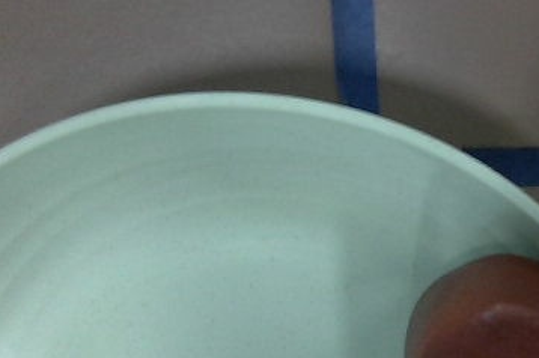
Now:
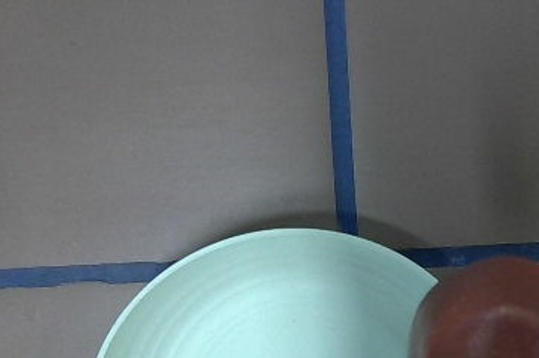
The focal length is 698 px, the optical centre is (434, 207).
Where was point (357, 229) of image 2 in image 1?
[379, 104]
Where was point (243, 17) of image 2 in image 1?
out of view
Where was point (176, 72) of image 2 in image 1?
out of view
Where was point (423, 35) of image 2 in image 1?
out of view
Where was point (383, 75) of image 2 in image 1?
out of view
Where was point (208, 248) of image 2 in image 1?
[46, 135]
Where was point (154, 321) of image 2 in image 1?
out of view
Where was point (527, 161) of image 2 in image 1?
out of view
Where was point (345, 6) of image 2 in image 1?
out of view
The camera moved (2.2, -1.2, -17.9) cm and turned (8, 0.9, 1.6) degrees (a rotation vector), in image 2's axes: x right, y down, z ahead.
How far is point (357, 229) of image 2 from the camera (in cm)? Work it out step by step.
Same point in image 1: (379, 104)
Lens distortion: small
With the camera's turn undone = (379, 104) rotated by (-8, -0.9, -1.6) degrees = (367, 204)
Disparity in y = 204 - 229 = -25 px
Pixels from centre = 204 - 207 = -3 px
Depth = (focal length × move down - pixels from centre × move ahead) / disparity = (698 × (-1.2) - (-3) × (-17.9)) / (-25) = (-837.6 - 53.7) / (-25) = -891.3 / (-25) = 35.7 cm
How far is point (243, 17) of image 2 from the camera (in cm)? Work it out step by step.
Same point in image 1: out of view, so can't triangulate
Estimated depth ≈ 33.7 cm
